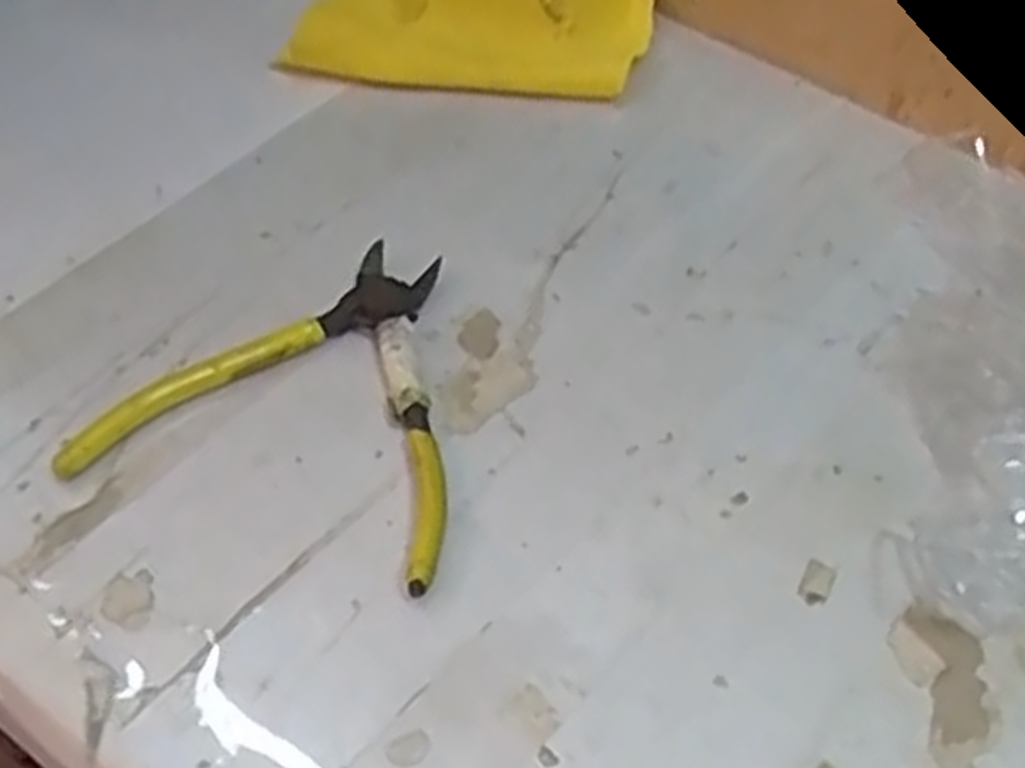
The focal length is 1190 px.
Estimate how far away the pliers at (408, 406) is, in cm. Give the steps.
Edges: (51, 466), (444, 466)
Real size across the line of sight ≈ 13.9 cm
Apparent size = 444 − 51 = 393 px
Distance = focal length × real size ÷ apparent size = 1190 × 13.9 ÷ 393 = 42.1 cm
